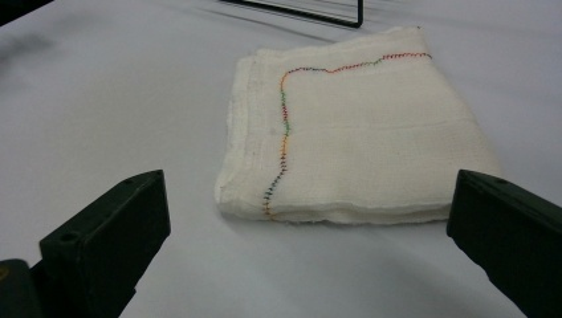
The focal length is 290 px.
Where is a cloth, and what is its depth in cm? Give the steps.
Location: (355, 135)
Endpoints: (228, 125), (477, 125)
Apparent span = 477 - 228 = 249 px
Actual span ≈ 14.5 cm
Distance = focal length * actual span / apparent span = 290 * 14.5 / 249 = 16.9 cm
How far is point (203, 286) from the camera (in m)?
0.139
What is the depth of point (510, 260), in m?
0.070
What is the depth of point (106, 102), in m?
0.259
